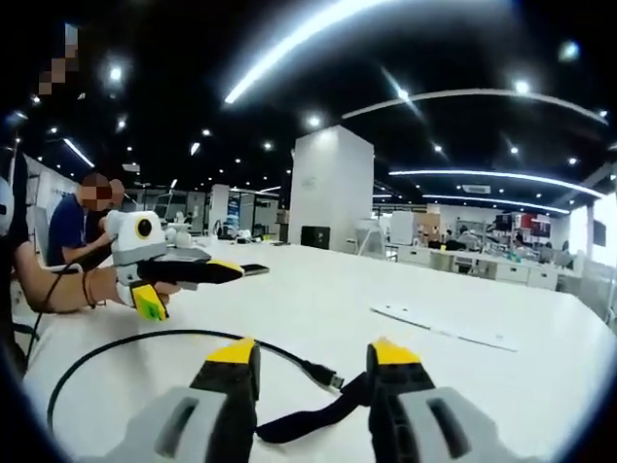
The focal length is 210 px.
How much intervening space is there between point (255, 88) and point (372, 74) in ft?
5.01

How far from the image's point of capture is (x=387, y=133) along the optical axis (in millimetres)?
3204

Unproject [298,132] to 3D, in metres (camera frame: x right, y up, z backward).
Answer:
(-0.190, 1.830, -3.476)

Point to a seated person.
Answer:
(75, 235)

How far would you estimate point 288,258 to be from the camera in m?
0.85

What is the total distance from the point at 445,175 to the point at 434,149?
136.2 centimetres

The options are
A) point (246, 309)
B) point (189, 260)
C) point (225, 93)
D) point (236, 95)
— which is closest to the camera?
point (189, 260)

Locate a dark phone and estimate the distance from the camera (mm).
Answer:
(252, 271), 544 mm

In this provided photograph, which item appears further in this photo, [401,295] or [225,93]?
[225,93]

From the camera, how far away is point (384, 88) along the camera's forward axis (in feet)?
6.67

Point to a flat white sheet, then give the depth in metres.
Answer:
[452,328], 0.255 metres

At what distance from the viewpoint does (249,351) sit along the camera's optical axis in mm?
86

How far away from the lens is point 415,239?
212.5 centimetres

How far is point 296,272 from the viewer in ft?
2.00

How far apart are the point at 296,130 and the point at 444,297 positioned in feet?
11.99

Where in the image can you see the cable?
[114,344]

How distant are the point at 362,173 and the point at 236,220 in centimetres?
337.9

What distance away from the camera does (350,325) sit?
29.2 cm

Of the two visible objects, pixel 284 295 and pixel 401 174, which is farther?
pixel 401 174

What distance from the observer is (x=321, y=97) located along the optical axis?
2.46m

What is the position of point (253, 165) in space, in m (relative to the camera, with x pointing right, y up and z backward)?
(-1.434, 1.735, -5.057)

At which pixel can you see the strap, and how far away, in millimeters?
(308,421), 98 millimeters
